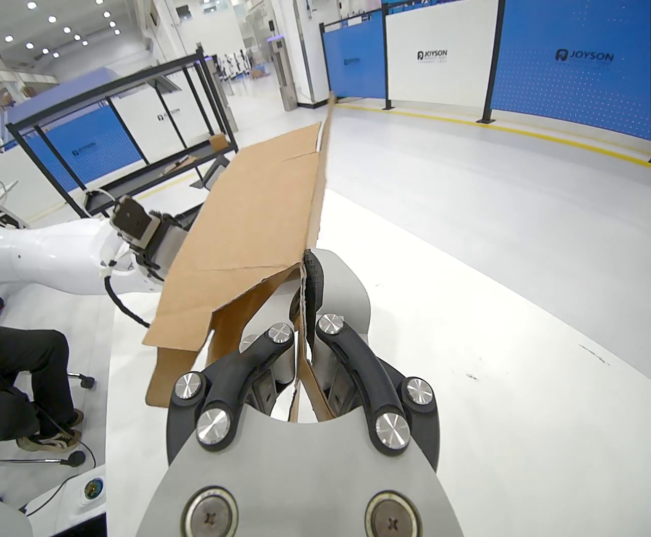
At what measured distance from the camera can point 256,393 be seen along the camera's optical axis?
0.077 m

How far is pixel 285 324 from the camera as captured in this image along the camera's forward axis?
0.296 ft

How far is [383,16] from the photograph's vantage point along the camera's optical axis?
2499 millimetres

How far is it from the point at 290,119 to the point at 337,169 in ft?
6.910

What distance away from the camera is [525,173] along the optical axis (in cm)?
149.6

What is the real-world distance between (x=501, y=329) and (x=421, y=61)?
328.1 centimetres

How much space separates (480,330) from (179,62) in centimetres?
140.9

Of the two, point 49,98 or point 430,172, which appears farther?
point 49,98

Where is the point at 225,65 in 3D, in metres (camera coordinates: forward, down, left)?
(4.351, -3.687, 1.513)

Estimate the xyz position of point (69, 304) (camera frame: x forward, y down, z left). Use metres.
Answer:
(1.773, 0.292, 1.756)

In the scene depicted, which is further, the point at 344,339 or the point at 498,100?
the point at 498,100

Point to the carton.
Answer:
(254, 218)

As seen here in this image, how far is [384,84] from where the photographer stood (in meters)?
2.959

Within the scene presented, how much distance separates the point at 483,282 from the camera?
0.354 meters

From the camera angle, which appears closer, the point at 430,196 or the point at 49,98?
the point at 430,196

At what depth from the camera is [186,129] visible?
3284 mm

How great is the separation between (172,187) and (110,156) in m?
0.947

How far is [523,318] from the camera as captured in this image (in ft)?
0.991
